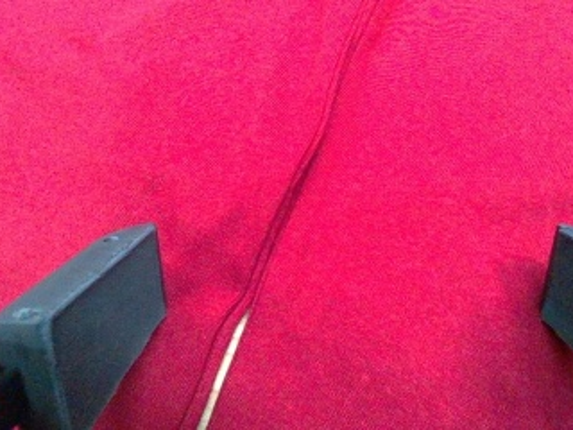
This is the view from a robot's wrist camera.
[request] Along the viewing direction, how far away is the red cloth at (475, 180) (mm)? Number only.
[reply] 115
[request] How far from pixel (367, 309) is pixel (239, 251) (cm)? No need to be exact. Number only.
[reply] 4
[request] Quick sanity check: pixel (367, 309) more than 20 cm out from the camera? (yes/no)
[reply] no
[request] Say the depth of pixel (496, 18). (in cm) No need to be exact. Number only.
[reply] 13
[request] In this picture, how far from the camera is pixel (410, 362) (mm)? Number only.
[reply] 95
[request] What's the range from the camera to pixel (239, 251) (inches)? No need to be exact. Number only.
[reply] 4
